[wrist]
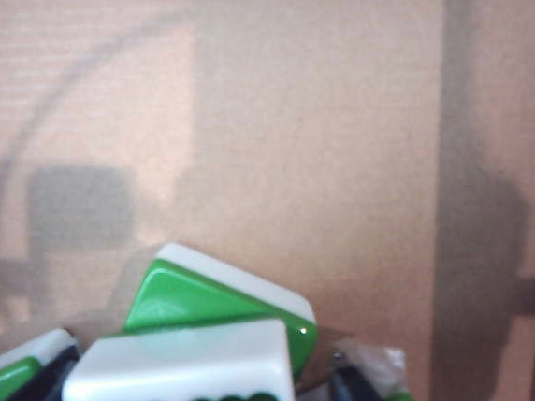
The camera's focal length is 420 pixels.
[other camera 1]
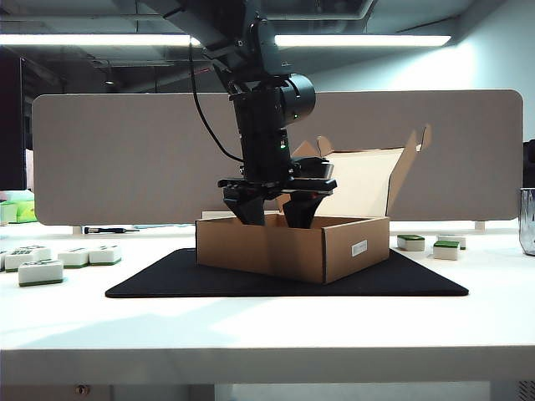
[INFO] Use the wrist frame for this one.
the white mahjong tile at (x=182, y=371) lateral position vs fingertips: left 0.2 cm
